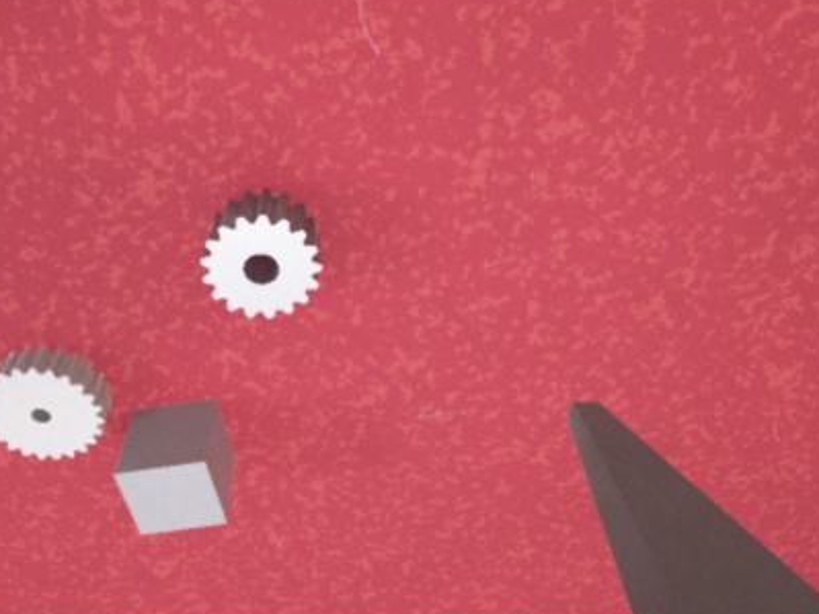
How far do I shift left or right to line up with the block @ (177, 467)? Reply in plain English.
Probably 38 mm left.
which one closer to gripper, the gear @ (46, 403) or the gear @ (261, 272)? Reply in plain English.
The gear @ (261, 272) sits closer.
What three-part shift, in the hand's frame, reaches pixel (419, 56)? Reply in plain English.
Head 31 mm right, 26 mm up and 100 mm forward.
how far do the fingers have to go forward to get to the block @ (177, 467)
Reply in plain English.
Looks like 67 mm.
